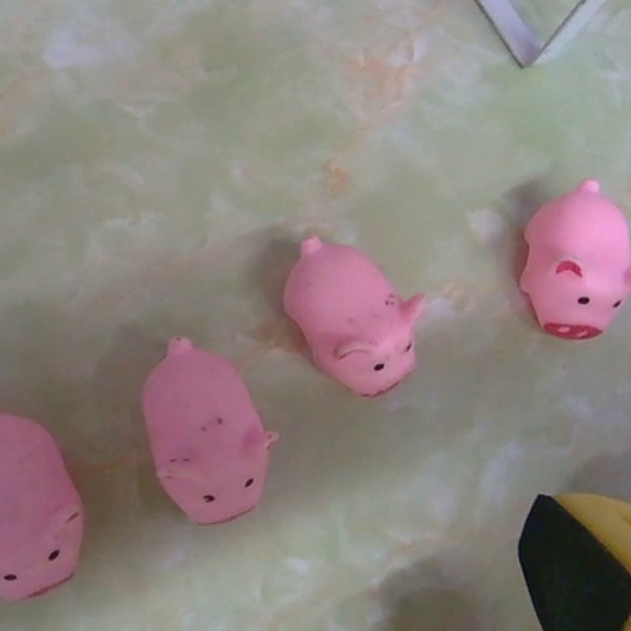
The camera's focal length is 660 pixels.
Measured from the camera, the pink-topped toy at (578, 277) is 20 centimeters away.
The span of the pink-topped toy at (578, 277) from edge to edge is 4 centimeters.
